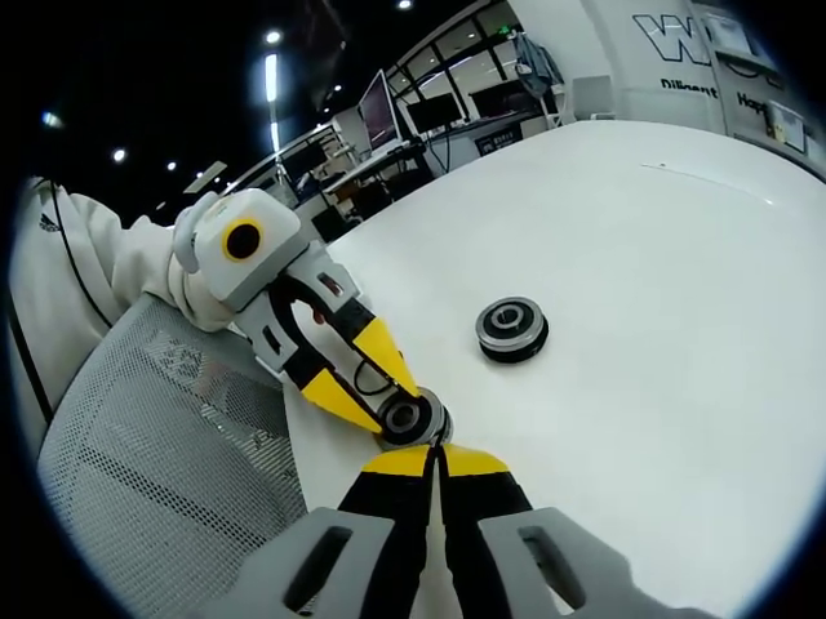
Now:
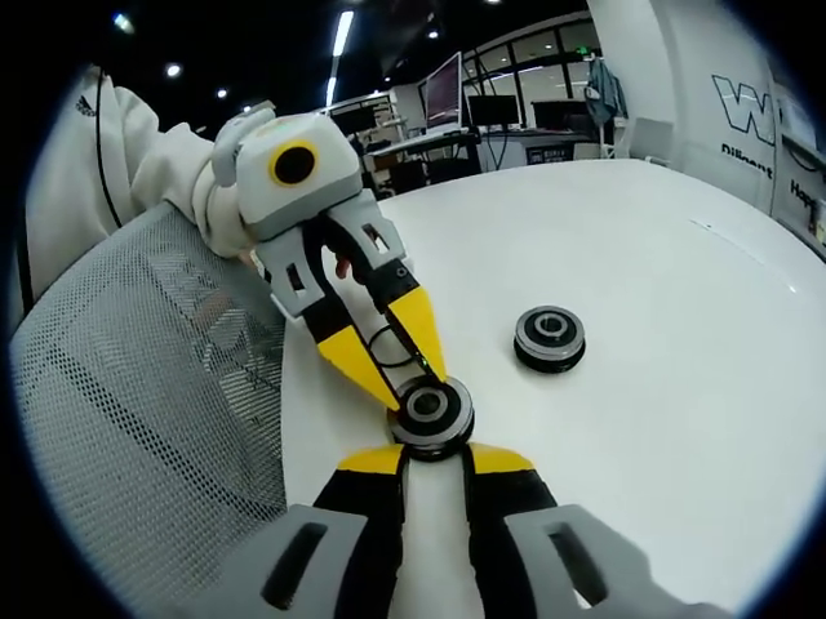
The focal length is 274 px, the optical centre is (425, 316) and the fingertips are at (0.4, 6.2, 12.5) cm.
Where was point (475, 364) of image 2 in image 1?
[447, 371]
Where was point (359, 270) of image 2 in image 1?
[325, 315]
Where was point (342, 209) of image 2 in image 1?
[297, 265]
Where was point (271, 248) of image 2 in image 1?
[246, 316]
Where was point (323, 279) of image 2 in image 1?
[296, 332]
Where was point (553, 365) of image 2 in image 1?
[518, 354]
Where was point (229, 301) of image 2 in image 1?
[224, 369]
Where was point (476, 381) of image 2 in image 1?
[450, 386]
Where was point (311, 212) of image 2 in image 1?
[271, 275]
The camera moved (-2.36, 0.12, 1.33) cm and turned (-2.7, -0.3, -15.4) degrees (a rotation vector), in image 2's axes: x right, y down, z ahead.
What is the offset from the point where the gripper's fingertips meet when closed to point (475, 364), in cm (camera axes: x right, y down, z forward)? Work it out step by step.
Same point in image 1: (447, 371)
Lens distortion: small
Without the rotation = (447, 371) rotated by (2.7, 0.3, 15.4) degrees = (435, 362)
Disparity in x = 435 - 475 = -40 px
Pixels from centre = 435 - 425 = 10 px
Depth = (focal length * move right - pixels from centre * move ahead) / disparity = (274 * (-2.36) - 10 * 1.33) / (-40) = (-646.64 - 13.3) / (-40) = -659.94 / (-40) = 16.5 cm
Right of the camera = (x - centre x) * depth / focal length = (475 - 425) * 16.5 / 274 = 3.0 cm
Down from the camera = (y - centre y) * depth / focal length = (364 - 316) * 16.5 / 274 = 2.9 cm
From the fingertips = (right, down, depth) - fingertips = (3.0, 2.9, 16.5) - (0.4, 6.2, 12.5) = (2.6, -3.3, 4.0) cm
Between the fingers? no
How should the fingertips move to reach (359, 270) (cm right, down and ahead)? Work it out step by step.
Same point in image 1: (325, 315)
Lens distortion: too large to triangulate
Estimated depth: about 15.6 cm
Right of the camera: about -3.9 cm
Down from the camera: about -2.7 cm
From the fingertips = (right, down, depth) - fingertips = (-3.9, -2.7, 15.6) - (0.4, 6.2, 12.5) = (-4.3, -8.9, 3.1) cm
Between the fingers? no
